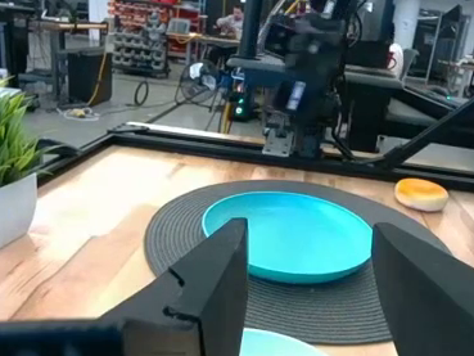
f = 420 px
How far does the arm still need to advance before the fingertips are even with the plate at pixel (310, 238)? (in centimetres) 28.6 cm from the fingertips.
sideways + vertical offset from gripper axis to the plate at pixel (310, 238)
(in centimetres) Go 2.2 cm to the right and 16.4 cm down.
